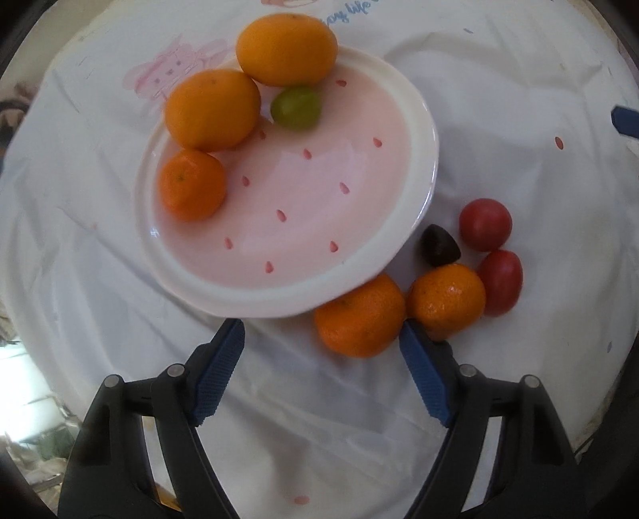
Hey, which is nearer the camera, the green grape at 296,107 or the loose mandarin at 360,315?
When the green grape at 296,107 and the loose mandarin at 360,315 are compared by distance to the camera, the closer is the loose mandarin.
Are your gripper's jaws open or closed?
Open
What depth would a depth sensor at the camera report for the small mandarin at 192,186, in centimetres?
The small mandarin at 192,186 lies at roughly 11.7 cm from the camera.
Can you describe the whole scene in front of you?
A pink plate with a white rim and a red seed pattern sits on a wrinkled white cloth, holding three orange citrus fruits and a small green fruit. Beside it on the cloth are two more orange citrus fruits, two small red fruits that look like tomatoes, and a small dark fruit. Your two gripper fingers come in from the bottom of the view, with blue pads on their inner sides.
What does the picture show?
A gripper with two dark fingers reaches over a white cloth where orange citrus fruits and other small fruits lie on and beside a pink plate.
